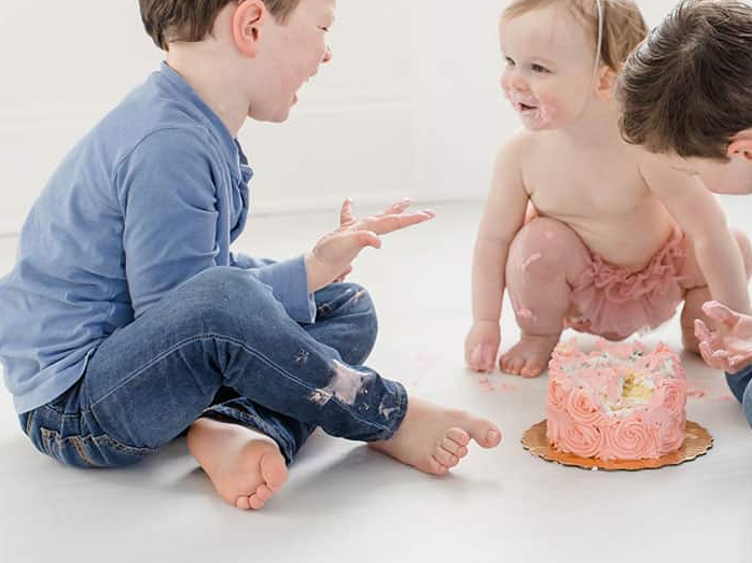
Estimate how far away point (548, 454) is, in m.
1.585
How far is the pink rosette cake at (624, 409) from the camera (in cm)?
156.6
